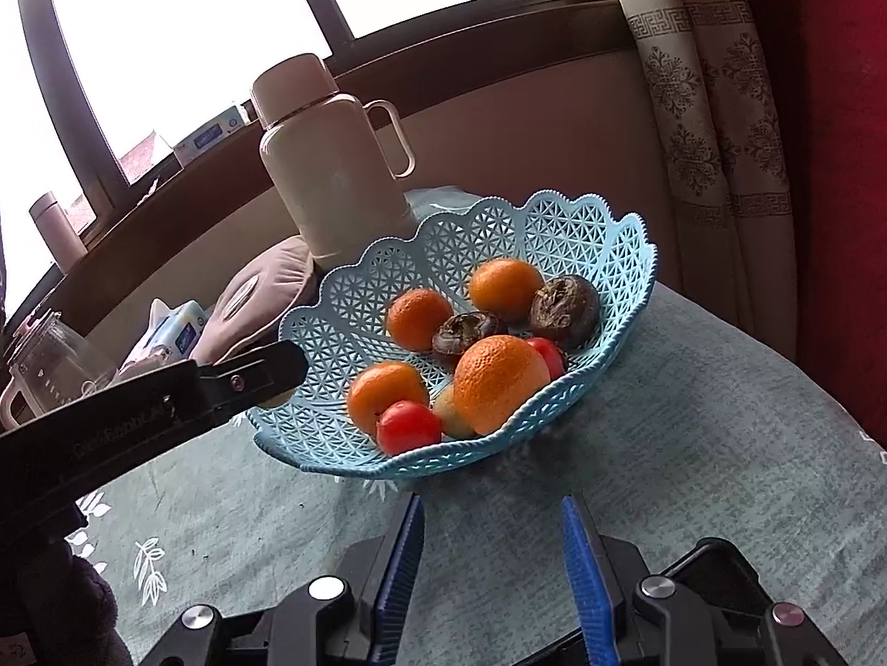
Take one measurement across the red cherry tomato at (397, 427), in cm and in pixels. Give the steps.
Actual size ≈ 2.9 cm
Opposite edges: (376, 434), (437, 416)
Size in pixels = √((437 − 376)² + (434 − 416)²) = 64 px
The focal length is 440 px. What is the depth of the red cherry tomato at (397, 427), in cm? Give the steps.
Depth = focal length × actual size ÷ size in pixels = 440 × 2.9 ÷ 64 = 19.9 cm
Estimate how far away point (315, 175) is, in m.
0.38
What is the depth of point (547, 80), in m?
0.64
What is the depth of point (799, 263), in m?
0.77
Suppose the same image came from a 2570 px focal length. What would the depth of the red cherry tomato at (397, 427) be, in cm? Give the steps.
Depth = focal length × actual size ÷ size in pixels = 2570 × 2.9 ÷ 64 = 116.5 cm
